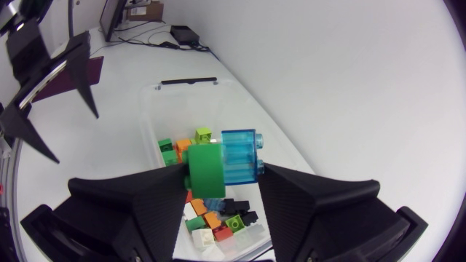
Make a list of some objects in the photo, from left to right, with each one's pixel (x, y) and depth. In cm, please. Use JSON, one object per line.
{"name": "black monitor", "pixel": [112, 12], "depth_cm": 53.5}
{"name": "cardboard box", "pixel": [153, 11], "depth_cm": 158.4}
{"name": "clear plastic bin", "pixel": [175, 112], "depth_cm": 30.6}
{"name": "orange toy block", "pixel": [182, 145], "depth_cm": 35.3}
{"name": "black power adapter", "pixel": [183, 35], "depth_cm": 81.3}
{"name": "white toy block", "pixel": [189, 213], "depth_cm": 25.9}
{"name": "orange toy block", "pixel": [198, 205], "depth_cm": 27.4}
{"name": "white toy block", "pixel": [204, 238], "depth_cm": 21.8}
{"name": "orange toy block", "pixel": [210, 218], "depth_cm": 26.2}
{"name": "red toy block", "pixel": [222, 233], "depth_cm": 24.8}

